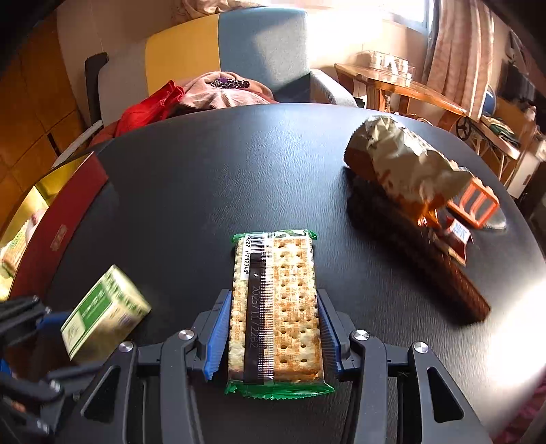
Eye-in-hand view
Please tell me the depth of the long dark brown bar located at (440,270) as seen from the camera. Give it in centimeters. approximately 12.3 cm
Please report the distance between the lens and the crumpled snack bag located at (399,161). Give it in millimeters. approximately 126 mm
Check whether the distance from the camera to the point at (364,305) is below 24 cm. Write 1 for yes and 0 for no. 1
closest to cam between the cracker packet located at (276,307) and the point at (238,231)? the cracker packet located at (276,307)
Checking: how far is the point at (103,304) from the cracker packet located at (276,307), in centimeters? approximately 11.0 cm
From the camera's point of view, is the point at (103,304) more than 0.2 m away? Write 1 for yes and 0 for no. 0
